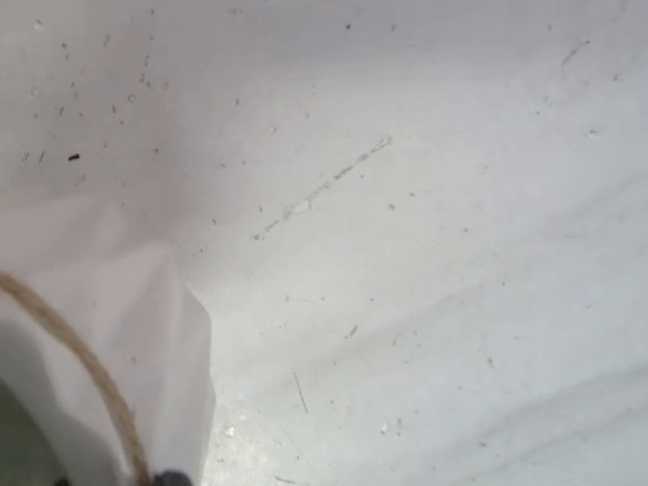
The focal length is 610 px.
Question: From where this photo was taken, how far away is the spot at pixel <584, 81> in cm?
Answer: 22.9 cm

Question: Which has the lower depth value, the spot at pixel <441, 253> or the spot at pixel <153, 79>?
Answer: the spot at pixel <153, 79>

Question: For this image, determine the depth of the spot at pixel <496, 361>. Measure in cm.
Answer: 24.1 cm

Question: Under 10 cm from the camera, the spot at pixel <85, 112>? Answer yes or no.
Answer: no

